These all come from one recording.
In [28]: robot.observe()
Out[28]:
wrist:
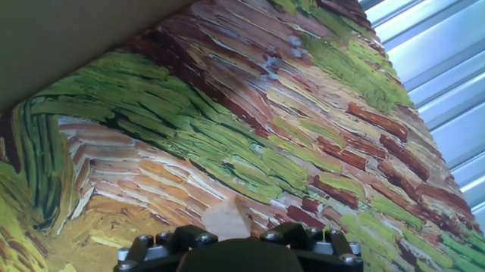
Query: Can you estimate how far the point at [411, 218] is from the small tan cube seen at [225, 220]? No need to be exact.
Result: 16 cm.
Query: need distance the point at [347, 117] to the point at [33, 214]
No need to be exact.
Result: 29 cm.
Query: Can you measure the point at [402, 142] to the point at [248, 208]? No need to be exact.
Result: 15 cm.
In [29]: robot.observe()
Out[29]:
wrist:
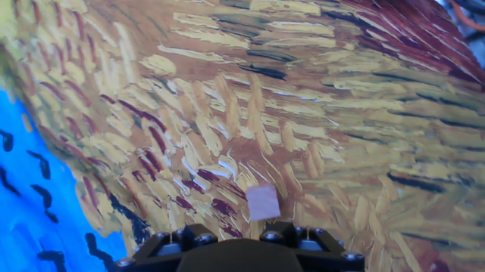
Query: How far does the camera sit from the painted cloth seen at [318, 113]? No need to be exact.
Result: 37 cm.
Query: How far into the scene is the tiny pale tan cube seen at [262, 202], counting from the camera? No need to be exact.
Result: 34 cm.
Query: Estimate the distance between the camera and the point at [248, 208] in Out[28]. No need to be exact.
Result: 30 cm.
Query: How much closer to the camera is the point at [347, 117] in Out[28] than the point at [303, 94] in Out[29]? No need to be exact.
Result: 7 cm.
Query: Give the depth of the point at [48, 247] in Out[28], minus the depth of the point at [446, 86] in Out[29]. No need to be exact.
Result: -5 cm.
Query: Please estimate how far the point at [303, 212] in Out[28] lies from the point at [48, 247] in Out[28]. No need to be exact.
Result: 23 cm.
